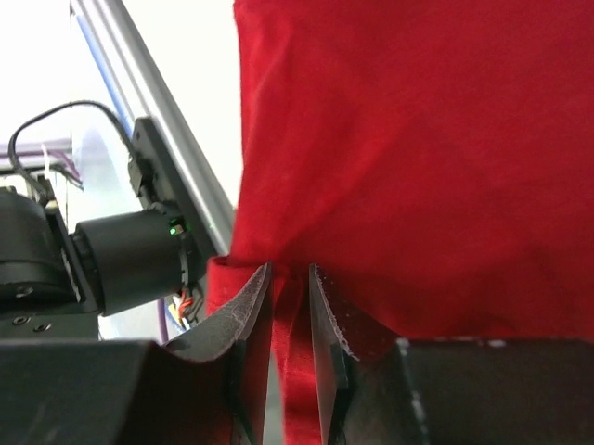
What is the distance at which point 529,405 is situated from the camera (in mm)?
30

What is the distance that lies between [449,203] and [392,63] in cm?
4.6

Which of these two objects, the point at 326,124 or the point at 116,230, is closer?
the point at 326,124

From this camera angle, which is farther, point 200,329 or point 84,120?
point 84,120

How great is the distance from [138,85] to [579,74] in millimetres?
277

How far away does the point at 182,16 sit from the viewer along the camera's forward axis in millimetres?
207

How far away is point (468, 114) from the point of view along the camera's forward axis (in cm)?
9.7

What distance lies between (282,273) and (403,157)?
6.4 centimetres

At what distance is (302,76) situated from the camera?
13.4cm

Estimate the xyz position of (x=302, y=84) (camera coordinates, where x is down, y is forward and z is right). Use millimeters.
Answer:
(-52, 135, 3)

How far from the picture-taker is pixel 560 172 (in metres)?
0.085

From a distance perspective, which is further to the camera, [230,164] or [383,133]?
[230,164]

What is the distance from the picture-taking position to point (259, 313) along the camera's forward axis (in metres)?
0.103

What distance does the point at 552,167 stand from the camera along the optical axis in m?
0.086

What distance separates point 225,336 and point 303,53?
0.340 ft

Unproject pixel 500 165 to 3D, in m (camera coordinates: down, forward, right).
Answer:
(-0.015, 0.094, 0.053)

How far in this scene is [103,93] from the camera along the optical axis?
1.145ft

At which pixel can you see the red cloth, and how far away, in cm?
[418, 139], 10.9 cm
